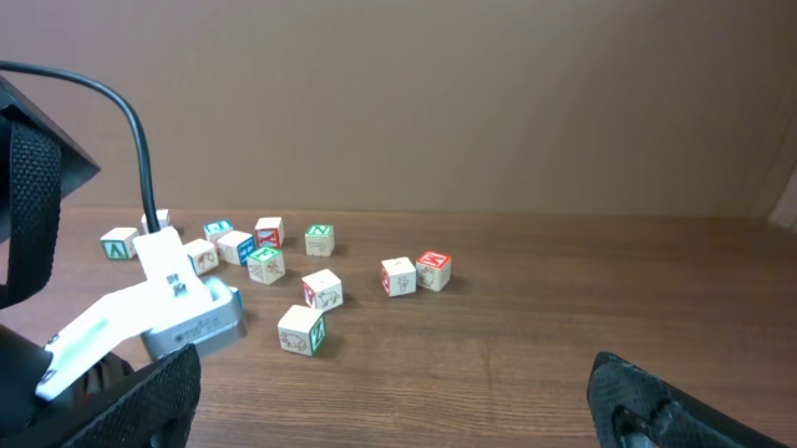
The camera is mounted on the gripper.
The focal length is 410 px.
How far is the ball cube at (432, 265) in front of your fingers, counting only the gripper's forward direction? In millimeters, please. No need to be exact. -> 304
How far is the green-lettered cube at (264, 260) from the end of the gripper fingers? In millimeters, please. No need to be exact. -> 375
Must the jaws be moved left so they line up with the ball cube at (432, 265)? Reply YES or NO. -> NO
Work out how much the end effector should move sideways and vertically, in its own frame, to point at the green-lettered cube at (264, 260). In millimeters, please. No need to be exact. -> left: 144, down: 150
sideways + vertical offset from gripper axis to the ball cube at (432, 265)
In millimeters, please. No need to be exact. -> right: 39, down: 151
